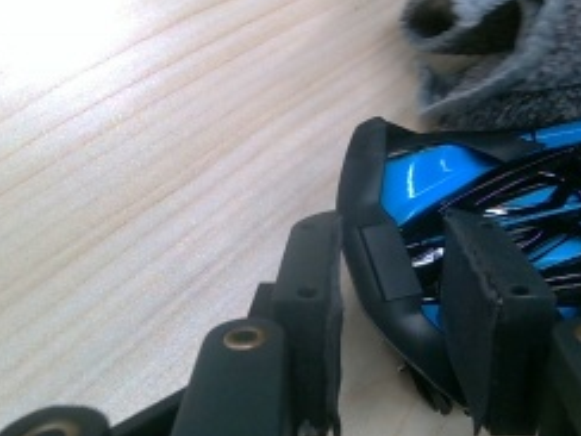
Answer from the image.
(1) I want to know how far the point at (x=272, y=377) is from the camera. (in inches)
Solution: That's 2.5in.
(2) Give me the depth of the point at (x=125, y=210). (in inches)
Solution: 5.6in.
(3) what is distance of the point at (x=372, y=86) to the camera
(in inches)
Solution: It's roughly 6.8in from the lens.
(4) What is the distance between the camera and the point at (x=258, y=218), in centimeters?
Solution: The point at (x=258, y=218) sits about 14.4cm away.
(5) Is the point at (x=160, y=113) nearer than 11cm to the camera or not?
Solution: No.
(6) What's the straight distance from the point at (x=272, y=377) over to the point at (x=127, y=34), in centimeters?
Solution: 14.9cm
